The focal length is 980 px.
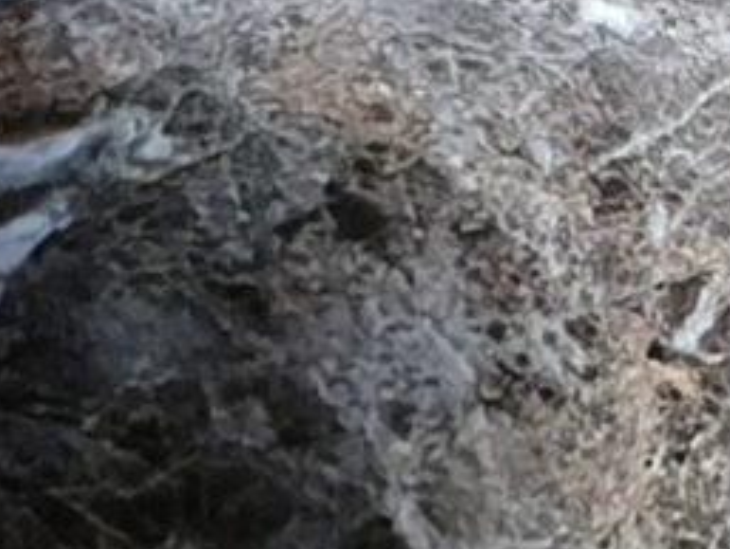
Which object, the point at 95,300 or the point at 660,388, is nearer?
the point at 95,300

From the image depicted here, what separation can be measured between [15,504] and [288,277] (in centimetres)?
3.6

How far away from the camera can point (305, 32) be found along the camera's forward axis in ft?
0.347

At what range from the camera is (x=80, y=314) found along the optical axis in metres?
0.094

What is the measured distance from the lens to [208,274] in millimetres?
99

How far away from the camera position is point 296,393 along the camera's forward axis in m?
0.101

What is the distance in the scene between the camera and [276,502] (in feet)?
0.325

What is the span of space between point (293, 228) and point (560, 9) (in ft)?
0.148

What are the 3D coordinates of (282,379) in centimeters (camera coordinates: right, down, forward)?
(-0.9, 1.1, 10.1)

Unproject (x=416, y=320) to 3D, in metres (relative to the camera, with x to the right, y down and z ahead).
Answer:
(0.006, 0.005, 0.107)

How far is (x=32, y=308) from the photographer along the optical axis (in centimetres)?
9.3

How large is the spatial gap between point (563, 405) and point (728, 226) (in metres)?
0.035

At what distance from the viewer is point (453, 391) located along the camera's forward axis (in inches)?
4.22

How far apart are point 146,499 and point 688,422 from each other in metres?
0.068

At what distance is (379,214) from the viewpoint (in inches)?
4.18

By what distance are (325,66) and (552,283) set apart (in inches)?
1.41

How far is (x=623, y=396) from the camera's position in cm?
11.5

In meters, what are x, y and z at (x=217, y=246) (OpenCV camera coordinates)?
(-0.015, -0.003, 0.100)
